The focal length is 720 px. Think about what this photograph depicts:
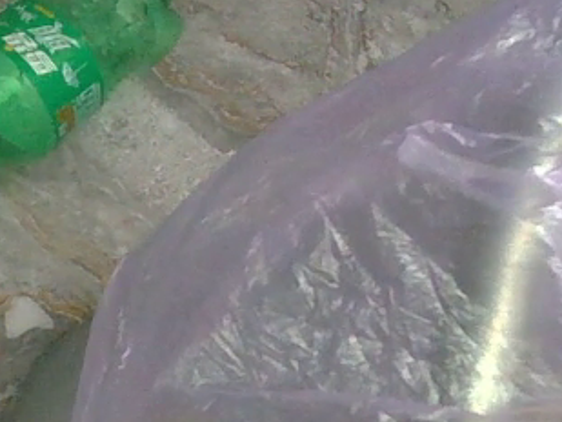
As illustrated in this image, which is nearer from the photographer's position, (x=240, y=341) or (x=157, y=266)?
(x=240, y=341)

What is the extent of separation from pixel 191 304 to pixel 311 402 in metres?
0.020

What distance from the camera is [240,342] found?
6.9cm

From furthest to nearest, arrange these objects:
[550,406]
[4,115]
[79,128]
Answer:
[79,128] > [4,115] > [550,406]

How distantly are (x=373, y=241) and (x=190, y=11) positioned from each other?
361 mm

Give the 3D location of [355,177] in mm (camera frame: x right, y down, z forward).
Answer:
(7, -3, 73)

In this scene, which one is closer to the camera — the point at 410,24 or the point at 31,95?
the point at 31,95

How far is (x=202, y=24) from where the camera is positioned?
407 mm

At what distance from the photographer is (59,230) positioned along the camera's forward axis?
332mm

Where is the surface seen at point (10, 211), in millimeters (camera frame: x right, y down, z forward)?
(-125, 0, 321)

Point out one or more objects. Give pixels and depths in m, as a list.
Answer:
- bin (368, 324): 0.066 m

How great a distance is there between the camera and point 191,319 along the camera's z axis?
7.5 cm

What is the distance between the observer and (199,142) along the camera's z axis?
0.388 m

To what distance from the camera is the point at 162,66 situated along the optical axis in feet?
1.267

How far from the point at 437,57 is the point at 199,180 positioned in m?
0.305

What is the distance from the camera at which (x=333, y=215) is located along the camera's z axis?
0.072 meters

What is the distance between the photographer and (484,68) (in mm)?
77
